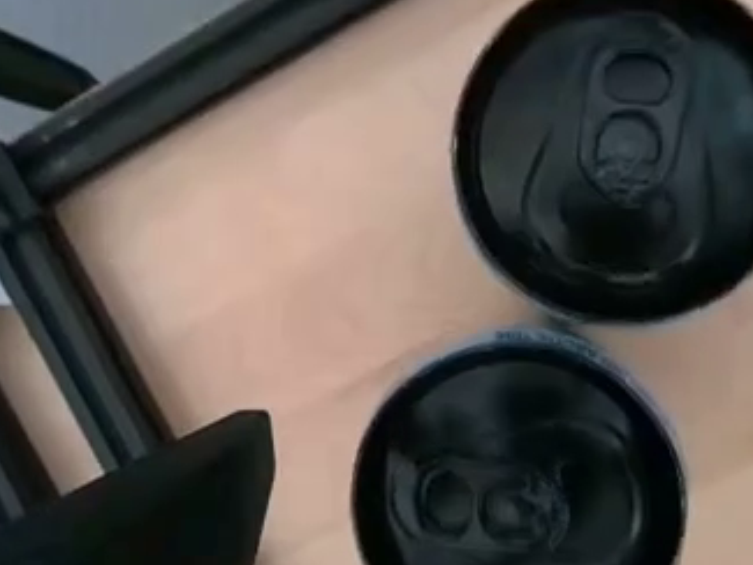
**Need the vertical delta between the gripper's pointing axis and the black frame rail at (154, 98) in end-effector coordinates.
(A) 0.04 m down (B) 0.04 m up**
(B) 0.04 m up

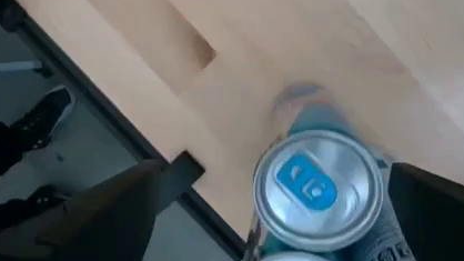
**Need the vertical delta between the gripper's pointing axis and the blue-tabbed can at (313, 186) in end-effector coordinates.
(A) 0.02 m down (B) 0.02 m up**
(A) 0.02 m down

